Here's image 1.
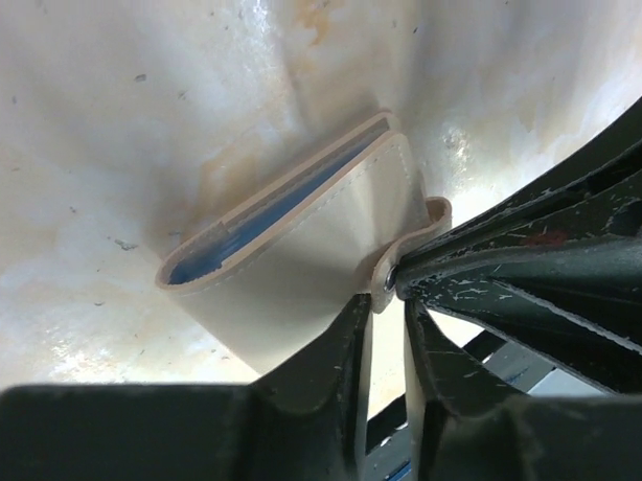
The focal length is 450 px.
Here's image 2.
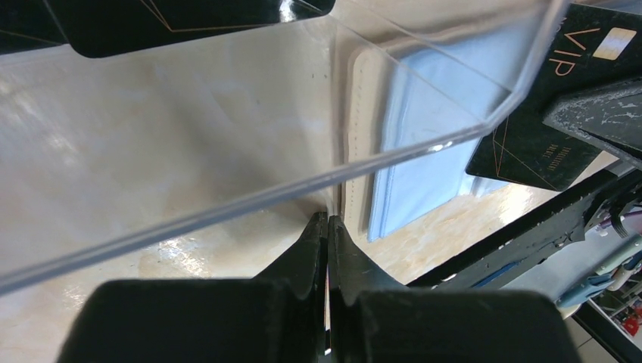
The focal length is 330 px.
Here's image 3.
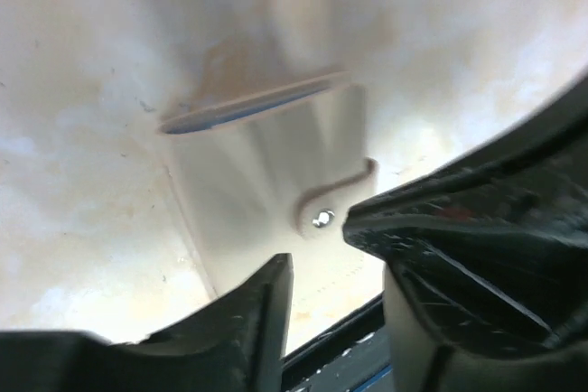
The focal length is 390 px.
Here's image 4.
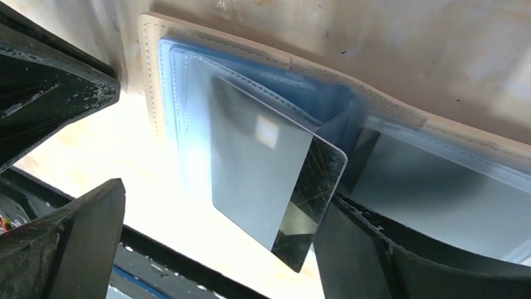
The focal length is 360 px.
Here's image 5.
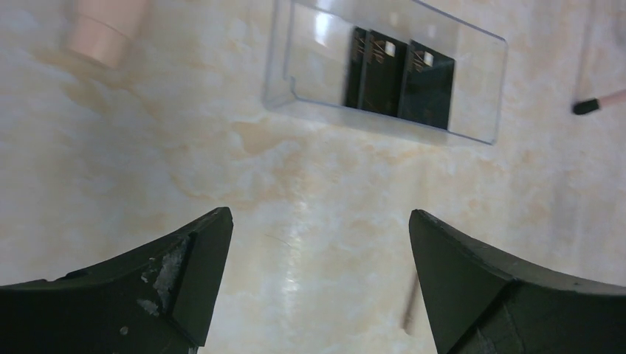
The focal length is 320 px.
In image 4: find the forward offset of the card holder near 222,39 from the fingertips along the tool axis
28mm
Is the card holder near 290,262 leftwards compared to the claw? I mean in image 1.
yes
